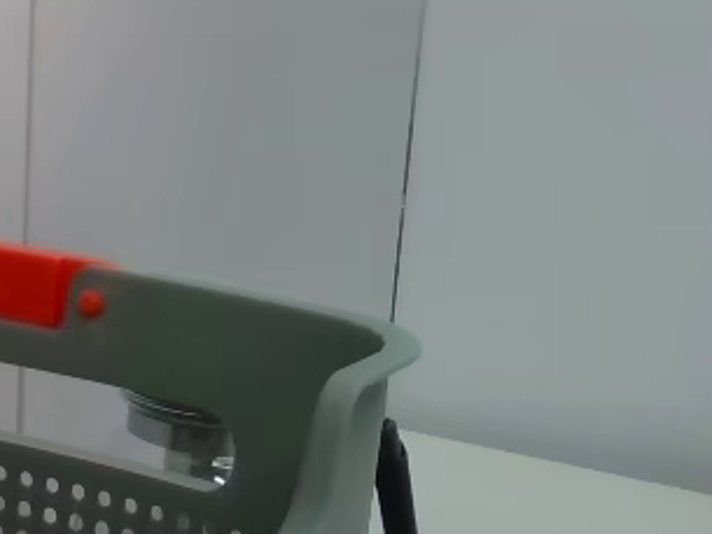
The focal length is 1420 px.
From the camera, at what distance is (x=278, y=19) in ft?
2.634

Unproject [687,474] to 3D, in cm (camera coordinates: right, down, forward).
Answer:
(22.3, 14.0, 94.6)

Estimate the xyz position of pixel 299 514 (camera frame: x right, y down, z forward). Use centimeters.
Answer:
(-1.3, 5.7, 32.6)

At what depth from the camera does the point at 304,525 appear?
325 millimetres

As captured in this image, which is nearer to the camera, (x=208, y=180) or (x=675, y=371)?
(x=208, y=180)

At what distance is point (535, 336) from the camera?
0.969m

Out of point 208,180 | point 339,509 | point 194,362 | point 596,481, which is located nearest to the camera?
point 339,509

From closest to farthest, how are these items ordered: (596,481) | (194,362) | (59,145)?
(194,362) < (59,145) < (596,481)

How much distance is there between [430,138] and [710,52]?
0.193 meters

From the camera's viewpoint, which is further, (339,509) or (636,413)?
(636,413)

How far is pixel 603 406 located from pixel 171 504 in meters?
0.564

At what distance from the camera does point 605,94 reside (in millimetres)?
931

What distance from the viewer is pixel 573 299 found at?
957 millimetres

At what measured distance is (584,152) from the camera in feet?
3.085

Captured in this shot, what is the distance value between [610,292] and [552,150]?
0.103m

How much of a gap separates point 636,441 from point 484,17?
0.303 meters

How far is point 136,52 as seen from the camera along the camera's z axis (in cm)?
68.6

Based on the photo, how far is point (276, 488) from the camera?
42.5 centimetres

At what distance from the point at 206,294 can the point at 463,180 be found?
1.830 ft

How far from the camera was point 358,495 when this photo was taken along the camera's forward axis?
0.367 m

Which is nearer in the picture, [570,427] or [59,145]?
[59,145]

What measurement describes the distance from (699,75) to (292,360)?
22.28 inches

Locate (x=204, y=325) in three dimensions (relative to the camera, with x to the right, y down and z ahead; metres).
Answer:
(-0.046, 0.018, 0.432)
